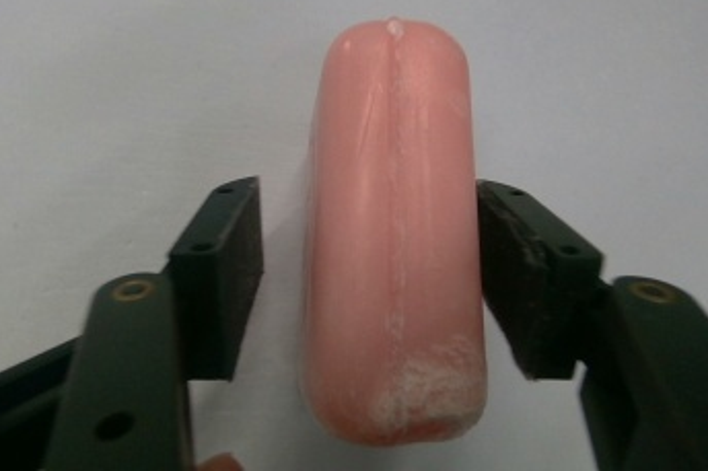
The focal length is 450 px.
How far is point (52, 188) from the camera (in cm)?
12.0
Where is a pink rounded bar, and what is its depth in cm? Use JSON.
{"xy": [394, 373], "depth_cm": 6.8}
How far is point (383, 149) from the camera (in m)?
0.08
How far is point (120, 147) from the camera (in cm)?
12.5
